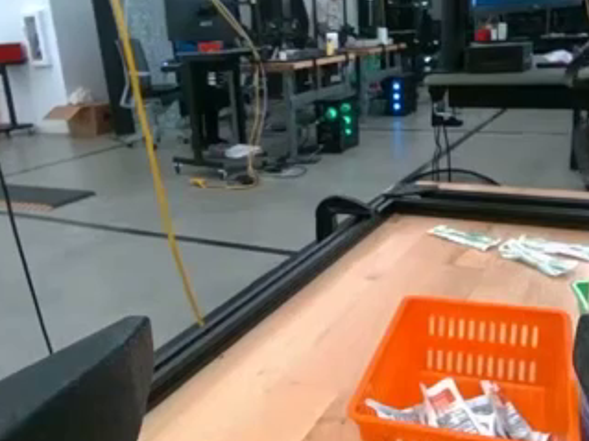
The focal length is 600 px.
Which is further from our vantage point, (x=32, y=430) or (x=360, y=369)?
(x=360, y=369)

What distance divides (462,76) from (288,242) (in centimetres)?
170.2

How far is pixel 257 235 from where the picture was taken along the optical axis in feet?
8.646

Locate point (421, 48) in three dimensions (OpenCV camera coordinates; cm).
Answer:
(101.2, -136.0, 474.6)

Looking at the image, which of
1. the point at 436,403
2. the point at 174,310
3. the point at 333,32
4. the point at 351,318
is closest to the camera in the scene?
the point at 436,403

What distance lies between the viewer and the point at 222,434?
0.386 meters

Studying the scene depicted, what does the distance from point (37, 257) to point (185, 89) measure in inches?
64.85

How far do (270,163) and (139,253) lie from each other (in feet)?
4.871

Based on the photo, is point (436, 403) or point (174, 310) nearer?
point (436, 403)

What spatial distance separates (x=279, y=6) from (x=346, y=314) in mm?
3761

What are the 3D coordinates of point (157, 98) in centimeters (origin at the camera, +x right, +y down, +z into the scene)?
(-96.2, -85.8, 425.4)

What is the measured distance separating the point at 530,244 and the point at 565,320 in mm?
272

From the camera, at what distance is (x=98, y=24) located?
510.9 centimetres

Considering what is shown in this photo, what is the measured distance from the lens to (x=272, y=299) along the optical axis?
1.802 feet

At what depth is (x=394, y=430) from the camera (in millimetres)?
301

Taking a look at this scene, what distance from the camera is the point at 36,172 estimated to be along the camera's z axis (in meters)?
4.068

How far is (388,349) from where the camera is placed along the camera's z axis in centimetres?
36.7

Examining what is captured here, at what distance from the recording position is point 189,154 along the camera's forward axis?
4.150 metres

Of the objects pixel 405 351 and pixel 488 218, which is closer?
pixel 405 351

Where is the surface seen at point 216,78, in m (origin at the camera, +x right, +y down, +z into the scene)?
(-0.516, -0.946, 4.019)

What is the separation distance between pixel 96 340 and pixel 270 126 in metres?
3.987

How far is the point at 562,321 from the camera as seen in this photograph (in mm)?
378

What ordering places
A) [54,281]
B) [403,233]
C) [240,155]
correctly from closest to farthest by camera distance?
[403,233] → [54,281] → [240,155]
